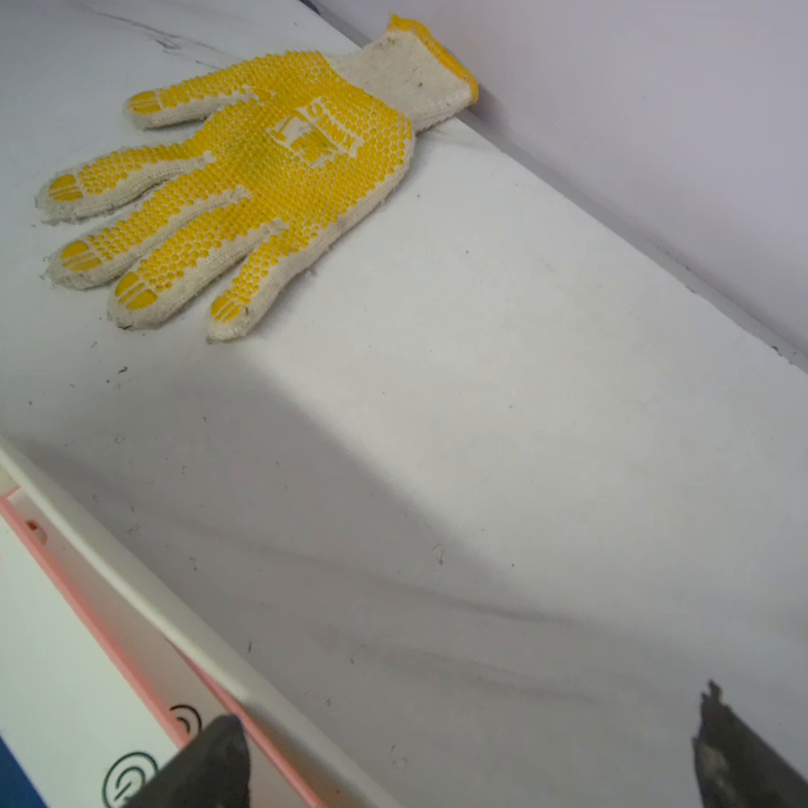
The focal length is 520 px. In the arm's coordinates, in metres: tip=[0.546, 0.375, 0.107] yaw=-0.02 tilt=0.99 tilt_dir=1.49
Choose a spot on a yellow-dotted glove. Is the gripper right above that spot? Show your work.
Yellow-dotted glove: pixel (298, 155)
Spot straight below the gripper: (443, 753)
Offset right in the image ~ -0.083 m
Offset up in the image ~ 0.250 m
Image right, in the arm's axes = (cos(yaw), sin(yaw)) = (cos(-0.02), sin(-0.02)) = (1.000, -0.020)
Image up, in the arm's axes = (-sin(yaw), cos(yaw)) = (0.020, 1.000)
Move = offset right * image right + offset up * image up = -0.083 * (1.000, -0.020) + 0.250 * (0.020, 1.000) = (-0.078, 0.252) m
Goal = tip + move = (0.546, 0.375) + (-0.078, 0.252) = (0.468, 0.627) m
Length of the move = sqrt((-0.078)**2 + 0.252**2) = 0.264 m
Lined up (within 0.02 m)? 0.264 >= 0.02, so no
